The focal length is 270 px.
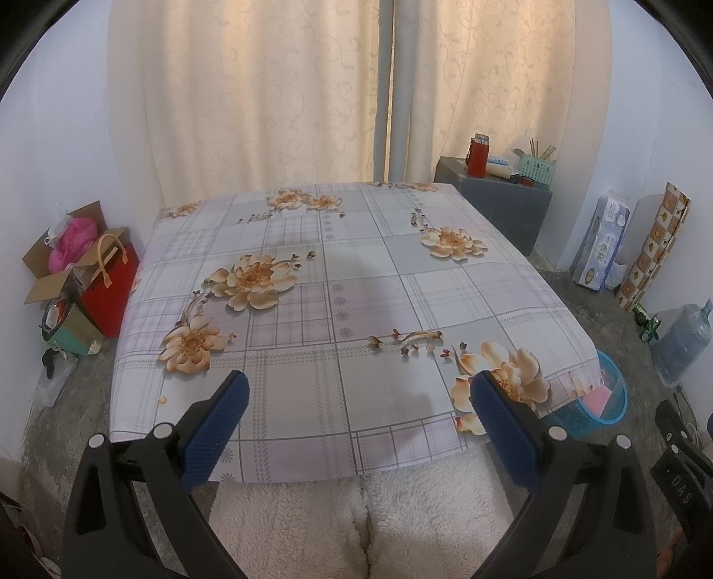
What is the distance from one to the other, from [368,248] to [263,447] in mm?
311

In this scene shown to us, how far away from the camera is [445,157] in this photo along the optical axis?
1.158m

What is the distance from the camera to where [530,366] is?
24.9cm

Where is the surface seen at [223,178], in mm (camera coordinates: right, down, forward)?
(-595, -546, 1043)

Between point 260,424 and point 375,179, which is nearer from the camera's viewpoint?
point 260,424

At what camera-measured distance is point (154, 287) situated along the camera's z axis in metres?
0.342

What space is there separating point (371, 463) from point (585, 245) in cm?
151.5

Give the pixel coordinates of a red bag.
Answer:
(109, 285)

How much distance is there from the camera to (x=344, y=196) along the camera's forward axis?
555mm

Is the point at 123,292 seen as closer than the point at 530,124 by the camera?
Yes

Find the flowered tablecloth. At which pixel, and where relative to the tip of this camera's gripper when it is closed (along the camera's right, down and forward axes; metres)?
(339, 290), offset (-0.021, -0.047, 0.214)

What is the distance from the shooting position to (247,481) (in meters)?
0.182

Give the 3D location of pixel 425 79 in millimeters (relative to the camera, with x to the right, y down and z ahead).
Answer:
(272, -864, 791)

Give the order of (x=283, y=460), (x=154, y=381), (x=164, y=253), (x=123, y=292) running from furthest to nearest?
(x=123, y=292) → (x=164, y=253) → (x=154, y=381) → (x=283, y=460)

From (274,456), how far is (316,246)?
30.6cm

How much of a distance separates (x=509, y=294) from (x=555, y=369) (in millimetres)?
126

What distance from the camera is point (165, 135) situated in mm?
835

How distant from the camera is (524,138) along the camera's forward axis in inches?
42.34

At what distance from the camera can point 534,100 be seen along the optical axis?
0.913 metres
